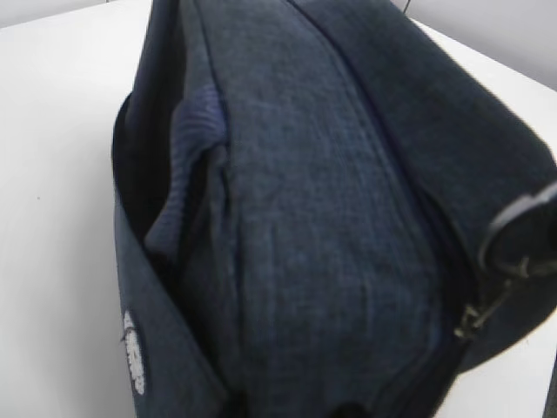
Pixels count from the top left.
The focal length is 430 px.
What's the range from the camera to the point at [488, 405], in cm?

29.2 cm or so.

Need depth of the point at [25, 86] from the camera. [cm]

40.4 cm, roughly.

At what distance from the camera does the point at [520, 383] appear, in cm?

Somewhere near 30.9 cm.

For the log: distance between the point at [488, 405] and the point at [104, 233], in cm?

That's roughly 29.5 cm.

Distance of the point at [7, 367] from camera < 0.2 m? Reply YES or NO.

NO

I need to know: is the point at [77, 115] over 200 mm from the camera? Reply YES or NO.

YES

